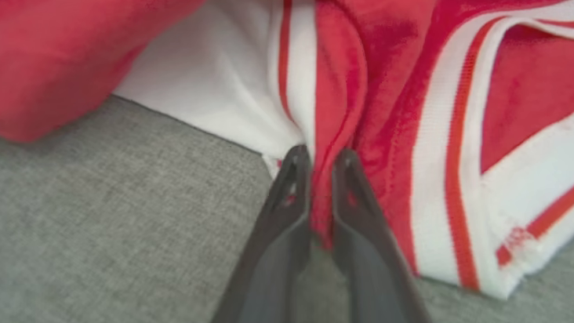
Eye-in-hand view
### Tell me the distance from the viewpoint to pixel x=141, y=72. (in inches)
4.7 in.

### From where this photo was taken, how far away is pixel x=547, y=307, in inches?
3.3 in.

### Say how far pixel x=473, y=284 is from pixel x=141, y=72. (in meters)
0.107 m.

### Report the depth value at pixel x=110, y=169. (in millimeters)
116 mm.

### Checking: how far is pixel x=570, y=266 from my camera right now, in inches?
3.5 in.

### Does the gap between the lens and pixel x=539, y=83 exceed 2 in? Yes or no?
Yes.

